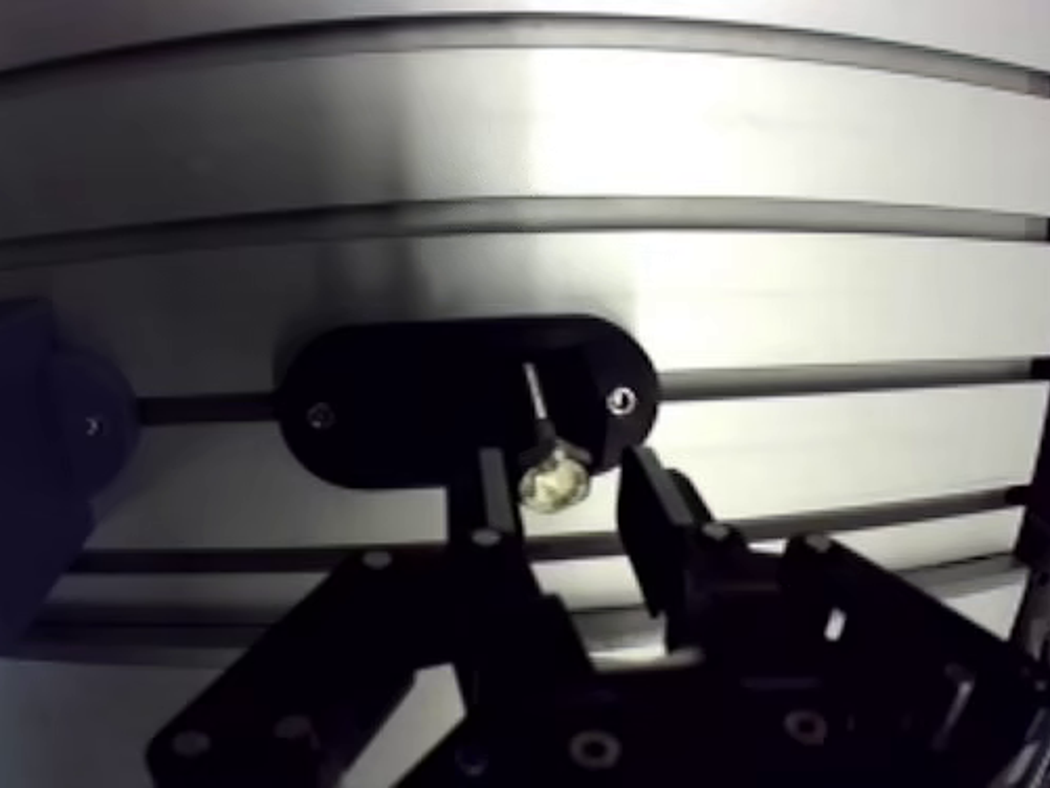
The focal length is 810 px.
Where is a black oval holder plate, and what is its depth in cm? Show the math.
Location: (403, 392)
Edge pixels: (277, 411), (658, 393)
Size in the image = √((658 - 277)² + (411 - 393)²) = 381 px
True size ≈ 10.3 cm
Depth = focal length · true size / size in the image = 810 · 10.3 / 381 = 21.9 cm
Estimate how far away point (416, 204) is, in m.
0.214
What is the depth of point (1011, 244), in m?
0.211
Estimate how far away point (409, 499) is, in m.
0.234
